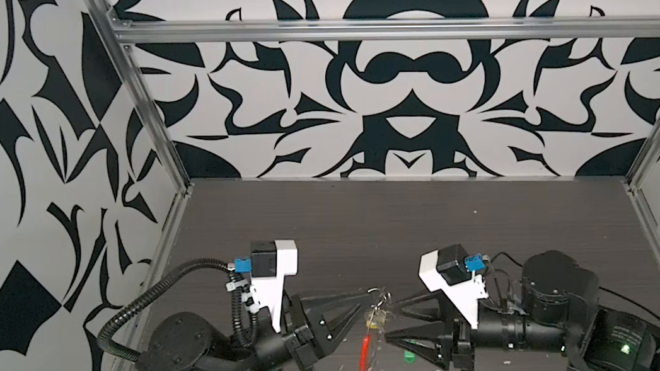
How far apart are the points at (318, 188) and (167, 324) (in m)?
0.823
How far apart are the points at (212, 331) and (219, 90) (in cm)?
78.6
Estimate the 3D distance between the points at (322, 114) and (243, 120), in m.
0.189
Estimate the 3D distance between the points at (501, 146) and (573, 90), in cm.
21.3
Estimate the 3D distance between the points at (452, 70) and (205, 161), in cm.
66.6
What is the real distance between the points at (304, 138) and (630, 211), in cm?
83.5
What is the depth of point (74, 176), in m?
0.858
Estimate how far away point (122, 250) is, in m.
1.016
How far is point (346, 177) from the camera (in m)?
1.276
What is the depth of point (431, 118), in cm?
114.6
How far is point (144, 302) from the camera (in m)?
0.388
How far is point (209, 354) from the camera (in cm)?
44.1
